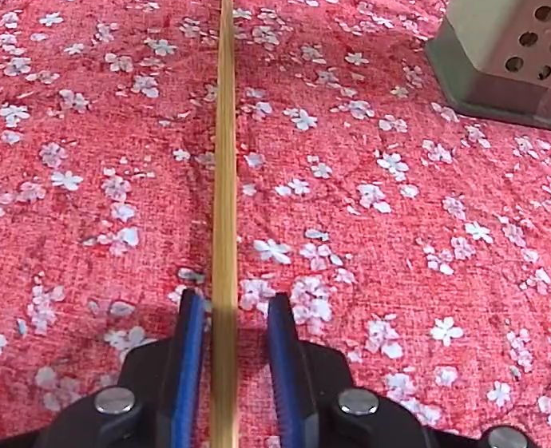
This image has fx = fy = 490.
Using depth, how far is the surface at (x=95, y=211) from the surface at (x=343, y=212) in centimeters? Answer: 8.0
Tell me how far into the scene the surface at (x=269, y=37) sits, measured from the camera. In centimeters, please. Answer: 21.5
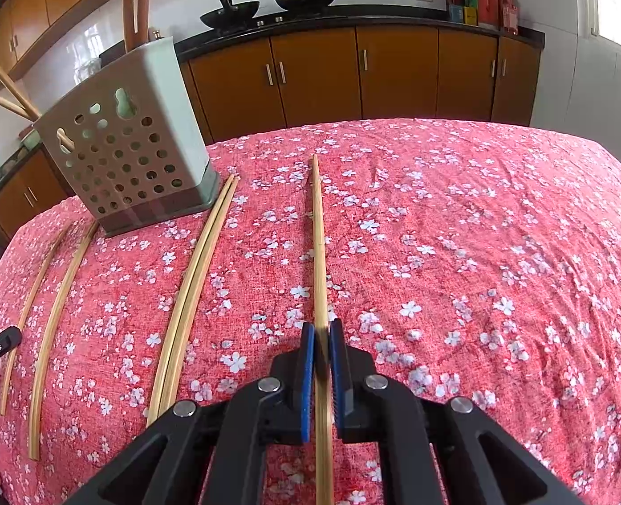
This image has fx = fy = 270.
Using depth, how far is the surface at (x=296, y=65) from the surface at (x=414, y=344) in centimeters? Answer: 127.7
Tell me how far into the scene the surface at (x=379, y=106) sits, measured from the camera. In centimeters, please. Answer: 121.1
